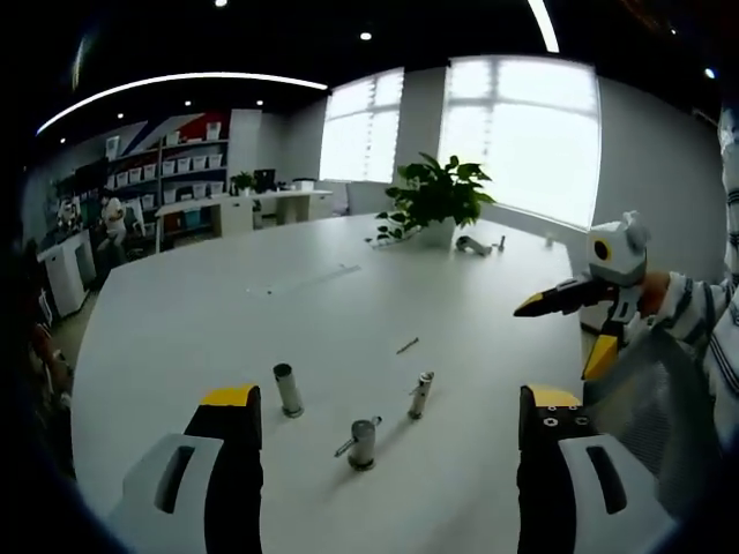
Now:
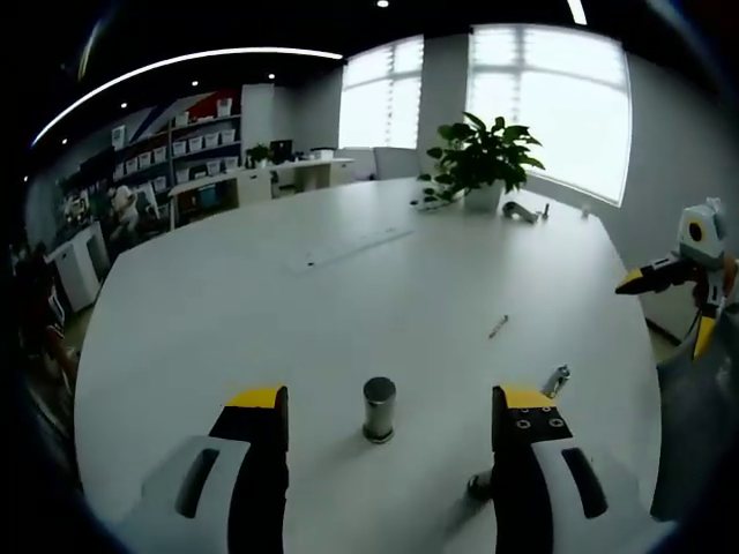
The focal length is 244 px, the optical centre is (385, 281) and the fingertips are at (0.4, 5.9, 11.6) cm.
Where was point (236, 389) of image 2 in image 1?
[209, 391]
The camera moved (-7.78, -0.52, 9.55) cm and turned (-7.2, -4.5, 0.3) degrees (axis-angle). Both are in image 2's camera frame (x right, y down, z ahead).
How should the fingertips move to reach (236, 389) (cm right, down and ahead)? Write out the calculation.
Same point in image 1: (209, 391)
Lens distortion: too large to triangulate
Depth ≈ 18.4 cm
Right of the camera ≈ -14.2 cm
Down from the camera ≈ 10.3 cm
Offset = (right, down, depth) − fingertips = (-14.2, 10.3, 18.4) − (0.4, 5.9, 11.6) = (-14.6, 4.4, 6.8) cm
If I closed now, would that point be between the fingertips? no
